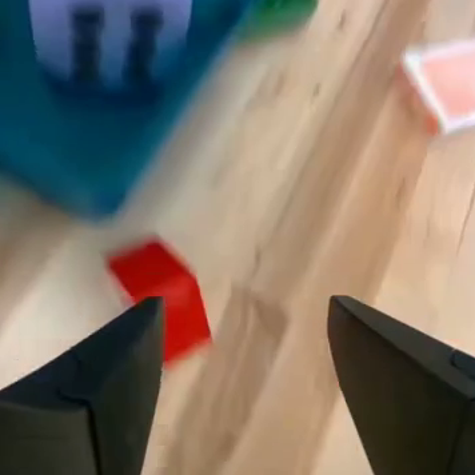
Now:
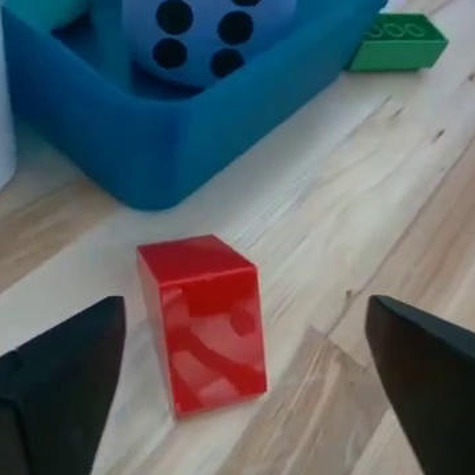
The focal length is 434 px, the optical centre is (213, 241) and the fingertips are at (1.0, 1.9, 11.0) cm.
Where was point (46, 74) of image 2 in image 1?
[6, 156]
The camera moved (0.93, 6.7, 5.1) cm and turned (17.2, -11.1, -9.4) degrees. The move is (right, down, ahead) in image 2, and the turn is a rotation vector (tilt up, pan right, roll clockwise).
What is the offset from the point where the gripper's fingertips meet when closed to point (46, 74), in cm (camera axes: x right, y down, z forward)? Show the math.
Match in image 1: (6, 156)
Lens distortion: small
Corrected for the turn = (6, 156) rotated by (-17.2, 11.1, 9.4) degrees = (110, 265)
Parallax in y = 265 − 74 = 191 px
Pixels from centre = 265 − 241 = 24 px
Depth = (focal length × move down − pixels from centre × move ahead) ÷ parallax = (434 × 6.7 − 24 × 5.1) ÷ 191 = (2907.8 − 122.4) ÷ 191 = 2785.4 ÷ 191 = 14.6 cm
Right of the camera = (x − centre x) × depth ÷ focal length = (46 − 213) × 14.6 ÷ 434 = -5.6 cm
Down from the camera = (y − centre y) × depth ÷ focal length = (74 − 241) × 14.6 ÷ 434 = -5.6 cm
From the fingertips = (right, down, depth) − fingertips = (-5.6, -5.6, 14.6) − (1.0, 1.9, 11.0) = (-6.6, -7.5, 3.6) cm
Between the fingers? no
